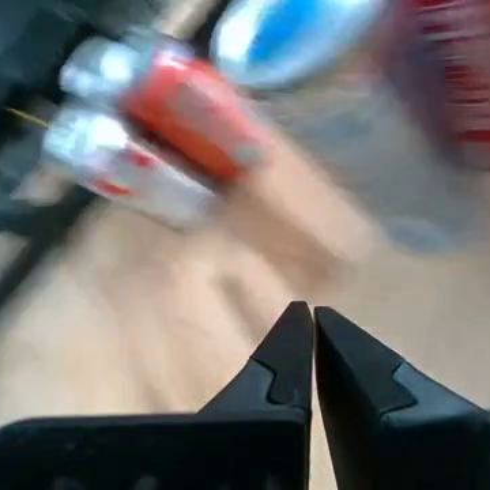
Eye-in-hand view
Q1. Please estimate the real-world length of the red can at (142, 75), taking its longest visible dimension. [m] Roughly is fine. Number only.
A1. 0.18

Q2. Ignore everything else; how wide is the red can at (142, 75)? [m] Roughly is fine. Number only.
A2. 0.06

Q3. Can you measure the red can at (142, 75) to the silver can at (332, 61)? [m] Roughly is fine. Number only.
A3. 0.23

